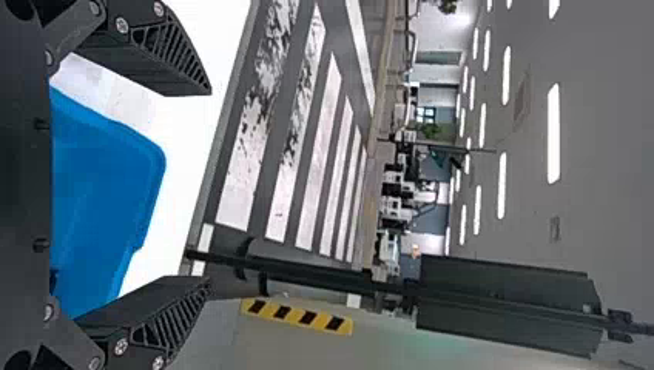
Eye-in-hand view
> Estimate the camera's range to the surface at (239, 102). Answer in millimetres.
About 2086 millimetres
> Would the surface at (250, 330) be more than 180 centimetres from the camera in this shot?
Yes
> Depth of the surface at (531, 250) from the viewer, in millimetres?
About 4539 millimetres
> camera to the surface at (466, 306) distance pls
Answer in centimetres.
About 140.8 centimetres
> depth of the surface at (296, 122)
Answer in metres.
About 3.034 metres
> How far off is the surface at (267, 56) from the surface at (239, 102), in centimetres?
About 50.2 centimetres
